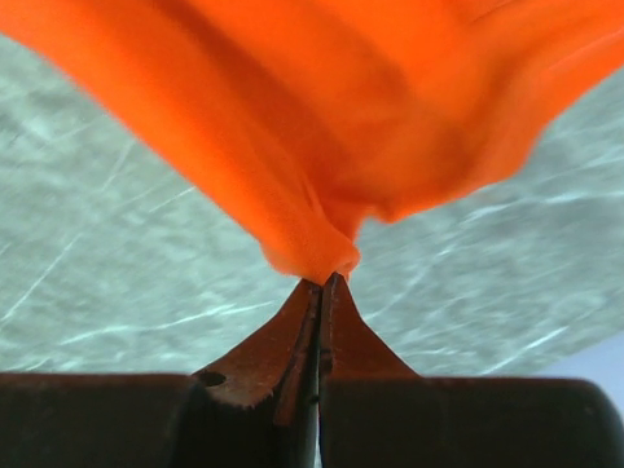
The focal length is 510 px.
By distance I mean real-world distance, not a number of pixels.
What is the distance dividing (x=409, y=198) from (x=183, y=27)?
12.5 cm

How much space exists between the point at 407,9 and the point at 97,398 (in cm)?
18.2

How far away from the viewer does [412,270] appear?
0.292 meters

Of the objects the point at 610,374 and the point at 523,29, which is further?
the point at 610,374

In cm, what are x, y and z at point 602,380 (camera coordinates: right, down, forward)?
(22.1, 11.2, 37.4)

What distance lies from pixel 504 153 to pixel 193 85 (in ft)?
0.454

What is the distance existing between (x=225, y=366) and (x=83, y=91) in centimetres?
16.4

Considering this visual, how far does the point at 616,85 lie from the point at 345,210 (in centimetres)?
13.4

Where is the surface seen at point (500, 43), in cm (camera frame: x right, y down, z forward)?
(7.4, -7.5, 19.2)

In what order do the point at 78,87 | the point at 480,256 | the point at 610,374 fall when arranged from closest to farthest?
1. the point at 78,87
2. the point at 480,256
3. the point at 610,374

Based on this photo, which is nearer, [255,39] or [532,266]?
[255,39]

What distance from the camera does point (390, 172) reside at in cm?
23.3

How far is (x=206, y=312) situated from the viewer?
305mm

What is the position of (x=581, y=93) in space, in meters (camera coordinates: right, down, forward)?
(0.118, -0.061, 0.213)

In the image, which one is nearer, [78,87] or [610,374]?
[78,87]

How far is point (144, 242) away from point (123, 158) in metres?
0.052

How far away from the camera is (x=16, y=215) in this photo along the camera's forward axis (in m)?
0.246

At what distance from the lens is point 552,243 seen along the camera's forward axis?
0.929ft

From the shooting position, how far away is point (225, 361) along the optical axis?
0.280ft

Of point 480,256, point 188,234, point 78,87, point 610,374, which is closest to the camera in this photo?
point 78,87

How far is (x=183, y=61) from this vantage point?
0.181m

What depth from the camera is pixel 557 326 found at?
34.3 cm

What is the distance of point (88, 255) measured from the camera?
0.267 m
